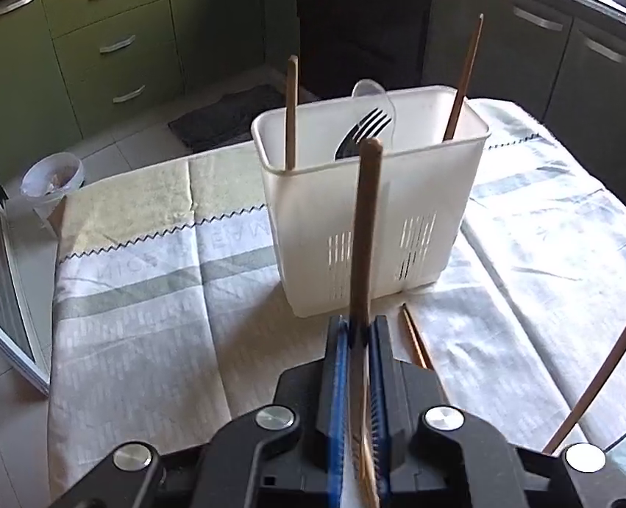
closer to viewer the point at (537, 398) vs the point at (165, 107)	point at (537, 398)
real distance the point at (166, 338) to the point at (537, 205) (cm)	38.3
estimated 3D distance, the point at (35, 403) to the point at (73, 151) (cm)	101.4
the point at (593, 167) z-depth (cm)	88.7
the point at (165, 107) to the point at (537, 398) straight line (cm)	179.8
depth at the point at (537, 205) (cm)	43.3
